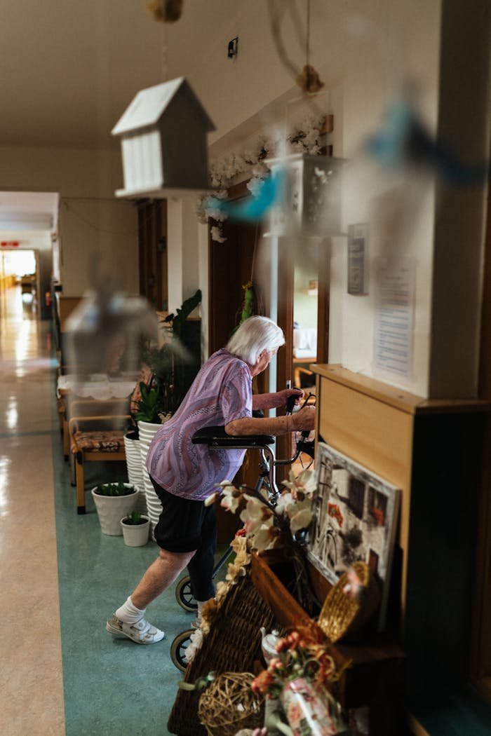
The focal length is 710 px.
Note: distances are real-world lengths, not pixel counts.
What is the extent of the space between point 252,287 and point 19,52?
1796 millimetres

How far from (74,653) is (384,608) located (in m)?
1.87

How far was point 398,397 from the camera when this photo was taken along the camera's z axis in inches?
61.9

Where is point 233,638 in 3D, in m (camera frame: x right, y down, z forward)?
(-0.04, 0.84, 2.18)

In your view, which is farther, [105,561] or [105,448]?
[105,448]

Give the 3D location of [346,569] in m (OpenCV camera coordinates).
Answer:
(0.23, 0.46, 1.60)

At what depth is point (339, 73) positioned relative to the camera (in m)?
2.43

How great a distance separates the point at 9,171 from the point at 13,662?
3526 mm

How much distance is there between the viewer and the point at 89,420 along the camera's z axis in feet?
17.4

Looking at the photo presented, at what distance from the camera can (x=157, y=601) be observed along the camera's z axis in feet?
11.3

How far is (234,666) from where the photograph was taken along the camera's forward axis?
216 centimetres

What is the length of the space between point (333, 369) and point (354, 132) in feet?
2.07

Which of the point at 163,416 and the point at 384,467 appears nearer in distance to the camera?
the point at 384,467

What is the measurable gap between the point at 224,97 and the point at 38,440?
164 inches

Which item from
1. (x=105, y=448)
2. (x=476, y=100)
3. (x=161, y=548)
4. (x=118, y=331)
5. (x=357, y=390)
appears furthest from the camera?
(x=105, y=448)

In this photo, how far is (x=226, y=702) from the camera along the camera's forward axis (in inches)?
76.1

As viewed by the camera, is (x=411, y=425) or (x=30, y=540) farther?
(x=30, y=540)

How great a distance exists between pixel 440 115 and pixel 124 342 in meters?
0.88

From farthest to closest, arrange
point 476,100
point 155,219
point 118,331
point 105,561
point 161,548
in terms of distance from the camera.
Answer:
point 155,219, point 105,561, point 161,548, point 476,100, point 118,331

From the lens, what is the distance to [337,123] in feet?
8.30

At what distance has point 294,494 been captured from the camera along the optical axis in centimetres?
189

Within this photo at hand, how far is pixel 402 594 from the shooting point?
155 cm

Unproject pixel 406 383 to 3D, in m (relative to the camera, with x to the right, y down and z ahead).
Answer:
(0.37, 0.03, 1.63)
